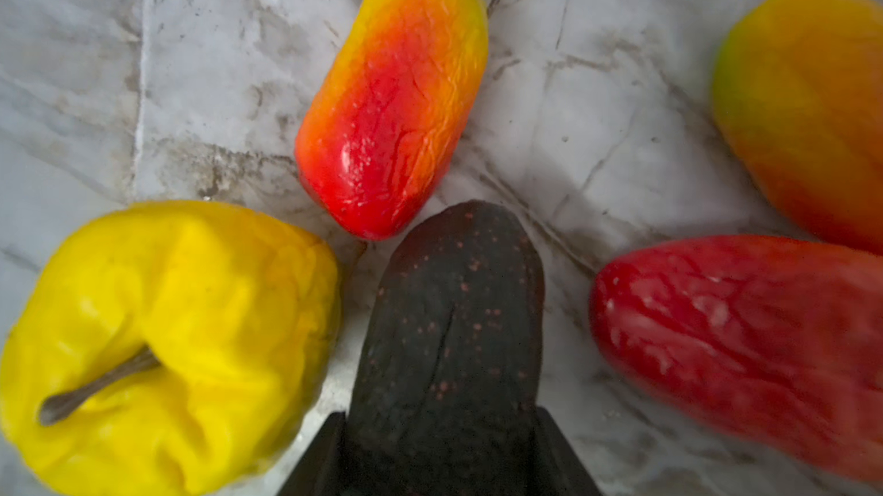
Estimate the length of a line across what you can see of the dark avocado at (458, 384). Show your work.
Physical span ≈ 3.8 cm
Edge pixels: (357, 372), (536, 394)
Apparent span = √((536 - 357)² + (394 - 372)²) = 180 px
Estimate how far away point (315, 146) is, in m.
0.099
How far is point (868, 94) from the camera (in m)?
0.088
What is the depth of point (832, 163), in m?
0.092
